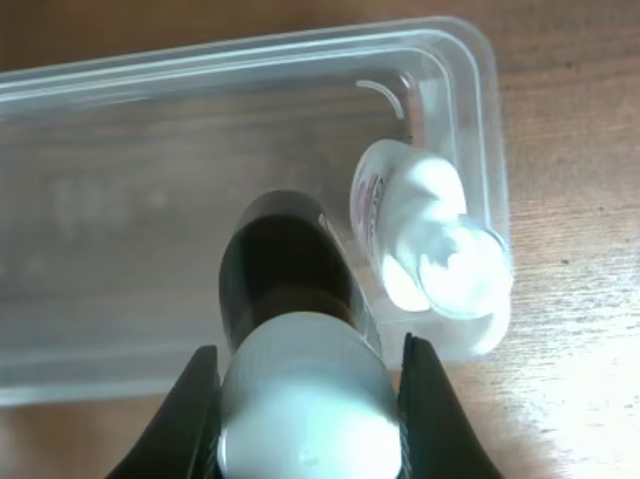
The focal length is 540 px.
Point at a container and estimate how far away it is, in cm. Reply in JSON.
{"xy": [32, 196], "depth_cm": 31.8}
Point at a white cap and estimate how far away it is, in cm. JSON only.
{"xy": [325, 423], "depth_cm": 7.1}
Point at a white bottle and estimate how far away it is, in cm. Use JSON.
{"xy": [436, 256], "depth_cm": 18.2}
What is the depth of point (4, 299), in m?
0.33
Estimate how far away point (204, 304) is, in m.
0.32
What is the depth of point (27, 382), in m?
0.34
